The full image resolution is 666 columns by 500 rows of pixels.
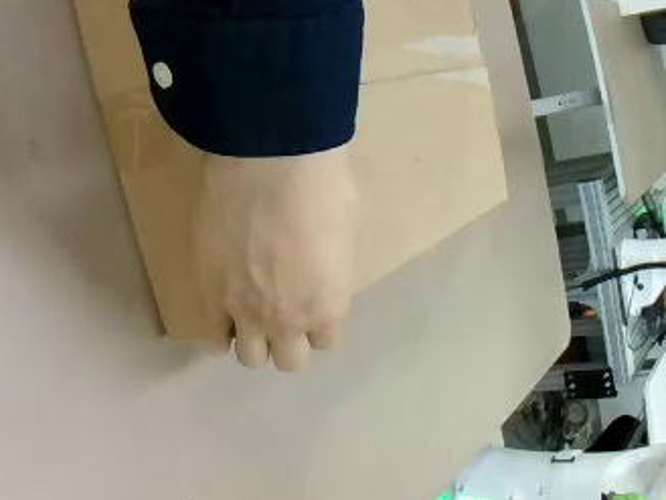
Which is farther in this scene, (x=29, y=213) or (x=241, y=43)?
(x=29, y=213)

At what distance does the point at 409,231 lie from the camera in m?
0.53

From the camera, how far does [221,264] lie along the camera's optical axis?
38.4 cm

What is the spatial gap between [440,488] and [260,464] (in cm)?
27.9

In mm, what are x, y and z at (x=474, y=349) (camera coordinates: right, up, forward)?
(160, -111, 811)

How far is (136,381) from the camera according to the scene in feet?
1.43

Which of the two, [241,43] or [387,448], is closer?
[241,43]

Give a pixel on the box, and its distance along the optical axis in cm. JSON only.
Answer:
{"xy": [403, 106], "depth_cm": 53.7}

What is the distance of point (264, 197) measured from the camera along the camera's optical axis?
0.36 meters

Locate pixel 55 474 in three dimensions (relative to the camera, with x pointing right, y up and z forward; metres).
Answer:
(-0.156, -0.124, 0.378)

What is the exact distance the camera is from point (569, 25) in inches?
117.16

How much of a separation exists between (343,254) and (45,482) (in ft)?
0.68

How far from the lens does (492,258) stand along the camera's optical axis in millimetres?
876

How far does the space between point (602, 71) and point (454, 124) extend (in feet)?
4.65

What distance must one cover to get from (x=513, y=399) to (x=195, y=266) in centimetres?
59.4

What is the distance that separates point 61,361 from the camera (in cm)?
39.4

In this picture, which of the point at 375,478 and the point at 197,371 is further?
the point at 375,478

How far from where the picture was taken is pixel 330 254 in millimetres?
377
